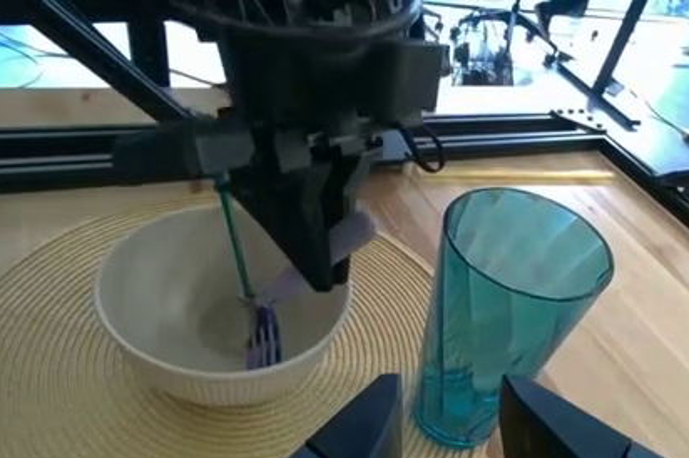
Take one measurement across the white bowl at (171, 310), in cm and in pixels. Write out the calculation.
True size ~ 14.5 cm
Edge pixels: (111, 251), (310, 371)
Apparent size = sqrt((310 - 111)**2 + (371 - 251)**2) = 232 px
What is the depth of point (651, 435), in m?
0.410
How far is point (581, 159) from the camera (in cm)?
71.5
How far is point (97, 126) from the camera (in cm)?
51.4
